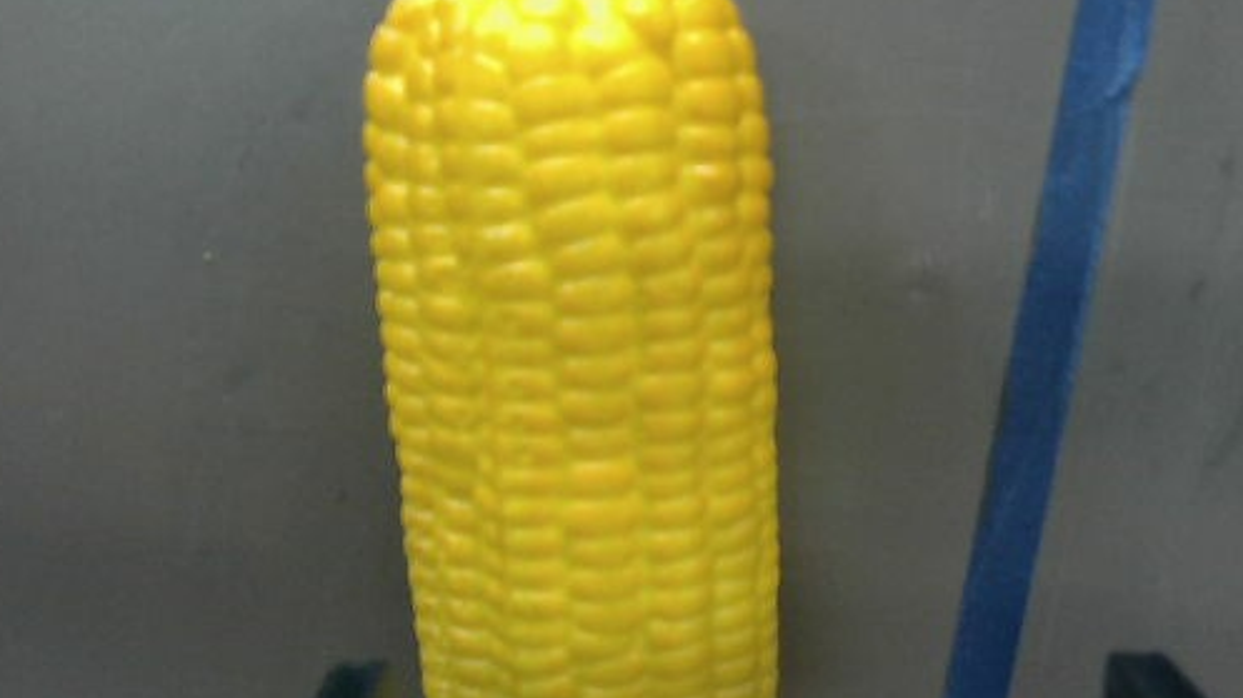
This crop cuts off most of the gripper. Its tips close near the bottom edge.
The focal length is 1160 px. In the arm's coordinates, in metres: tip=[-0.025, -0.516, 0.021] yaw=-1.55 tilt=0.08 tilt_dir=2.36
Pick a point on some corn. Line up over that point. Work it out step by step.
Corn: pixel (568, 138)
Going straight down, the gripper lands at: (738, 685)
Error right in the image ≈ -0.018 m
Error up in the image ≈ 0.076 m
Image right, in the arm's axes = (cos(yaw), sin(yaw)) = (cos(-1.55), sin(-1.55)) = (0.021, -1.000)
Image up, in the arm's axes = (-sin(yaw), cos(yaw)) = (1.000, 0.021)
Move = error right * image right + error up * image up = -0.018 * (0.021, -1.000) + 0.076 * (1.000, 0.021) = (0.076, 0.020) m
New position = tip + move = (-0.025, -0.516) + (0.076, 0.020) = (0.051, -0.496) m
Length of the move = sqrt(0.076^2 + 0.020^2) = 0.079 m
Lined up before the move (within 0.02 m)? 0.079 >= 0.02, so no
